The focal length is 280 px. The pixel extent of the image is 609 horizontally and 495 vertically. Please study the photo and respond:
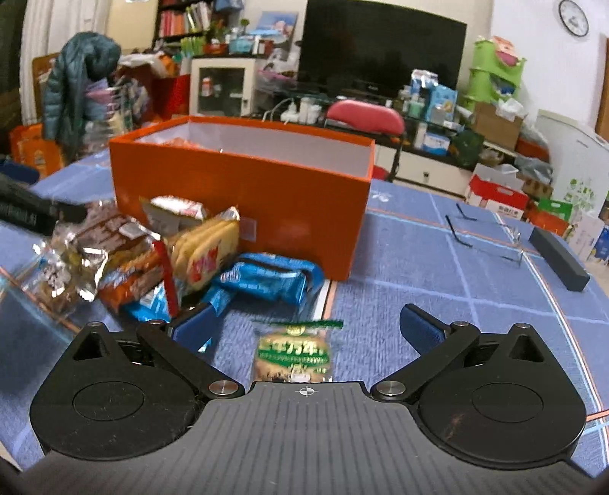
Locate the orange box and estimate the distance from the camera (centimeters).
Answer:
(267, 190), 23.3 centimeters

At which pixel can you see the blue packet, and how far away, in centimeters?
(267, 280), 20.7 centimeters

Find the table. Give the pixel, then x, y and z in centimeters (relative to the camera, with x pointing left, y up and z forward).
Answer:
[438,274], at (-14.4, -4.0, 29.8)

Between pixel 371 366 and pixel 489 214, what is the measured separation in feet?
1.49

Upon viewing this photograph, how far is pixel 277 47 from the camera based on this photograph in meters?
1.66

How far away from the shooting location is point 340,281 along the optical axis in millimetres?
268

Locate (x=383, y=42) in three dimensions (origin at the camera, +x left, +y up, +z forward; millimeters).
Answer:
(-446, 1205, 1395)

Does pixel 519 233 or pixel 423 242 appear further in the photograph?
pixel 519 233

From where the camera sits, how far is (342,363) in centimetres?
19.1

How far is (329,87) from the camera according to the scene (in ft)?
5.34

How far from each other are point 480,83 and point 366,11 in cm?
85.0

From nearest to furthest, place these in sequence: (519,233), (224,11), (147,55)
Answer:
(519,233) → (147,55) → (224,11)

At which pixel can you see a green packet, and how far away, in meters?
[295,352], 0.170 meters

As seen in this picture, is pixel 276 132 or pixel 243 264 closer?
pixel 243 264

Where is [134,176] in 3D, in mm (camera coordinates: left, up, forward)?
(190, 67, 260)

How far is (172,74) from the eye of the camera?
4.902ft

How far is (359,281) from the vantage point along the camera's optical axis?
272 mm

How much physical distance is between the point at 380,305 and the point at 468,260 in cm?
16.8

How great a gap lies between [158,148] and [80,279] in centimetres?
14.2

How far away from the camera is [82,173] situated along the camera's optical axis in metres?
0.42

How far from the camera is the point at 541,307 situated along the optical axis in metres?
0.26

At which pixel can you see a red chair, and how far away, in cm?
(365, 118), 99.5 cm

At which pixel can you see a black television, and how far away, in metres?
(381,50), 1.428 metres
